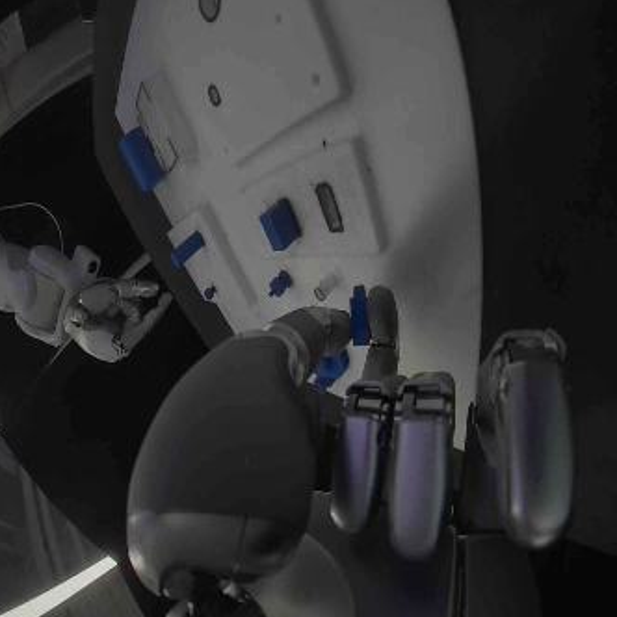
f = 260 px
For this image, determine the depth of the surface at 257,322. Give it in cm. Around 32.4 cm.
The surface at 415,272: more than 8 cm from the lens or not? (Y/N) Y.
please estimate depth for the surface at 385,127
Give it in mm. Around 101 mm.
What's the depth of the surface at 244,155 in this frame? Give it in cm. Around 15.6 cm.
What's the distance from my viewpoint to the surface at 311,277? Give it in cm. Around 20.0 cm.
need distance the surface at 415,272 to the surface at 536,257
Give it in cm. Around 6.4 cm.
